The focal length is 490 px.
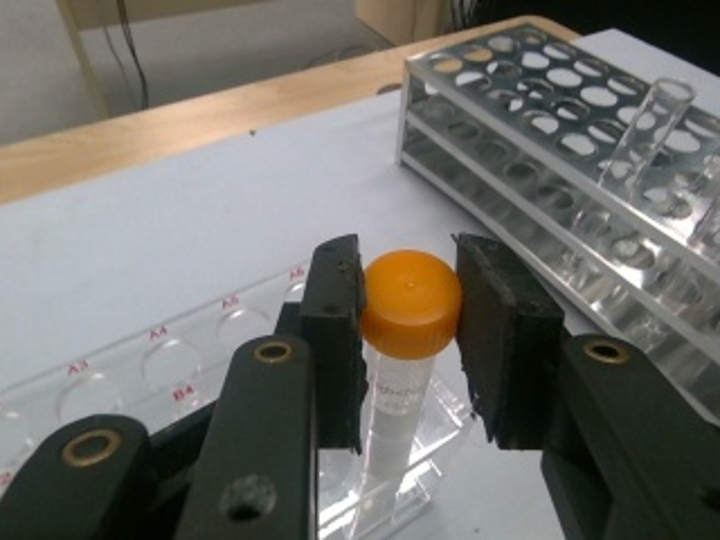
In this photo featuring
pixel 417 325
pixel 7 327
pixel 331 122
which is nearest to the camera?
pixel 417 325

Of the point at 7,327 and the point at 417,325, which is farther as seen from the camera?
the point at 7,327

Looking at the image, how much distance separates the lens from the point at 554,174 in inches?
9.66

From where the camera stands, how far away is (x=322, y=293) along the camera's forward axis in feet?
0.27

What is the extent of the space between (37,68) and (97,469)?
2291mm

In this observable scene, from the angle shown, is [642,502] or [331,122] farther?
[331,122]

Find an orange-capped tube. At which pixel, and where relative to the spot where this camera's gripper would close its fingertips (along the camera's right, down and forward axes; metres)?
[410,338], offset (0.000, 0.010, -0.026)

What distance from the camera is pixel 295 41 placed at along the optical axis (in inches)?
80.17

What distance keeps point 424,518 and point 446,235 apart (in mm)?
157

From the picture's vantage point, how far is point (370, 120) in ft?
1.20

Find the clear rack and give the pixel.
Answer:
(109,390)

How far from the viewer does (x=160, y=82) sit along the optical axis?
1768 millimetres

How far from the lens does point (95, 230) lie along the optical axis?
280 millimetres

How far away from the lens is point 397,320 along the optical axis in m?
0.09

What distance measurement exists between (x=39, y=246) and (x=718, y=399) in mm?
342

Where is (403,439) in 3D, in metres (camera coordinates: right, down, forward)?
(0.010, 0.040, 0.116)

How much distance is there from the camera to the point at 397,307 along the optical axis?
0.09m

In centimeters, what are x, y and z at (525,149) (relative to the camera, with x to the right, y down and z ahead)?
(7.9, -5.7, 23.3)

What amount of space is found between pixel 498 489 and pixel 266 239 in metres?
0.17
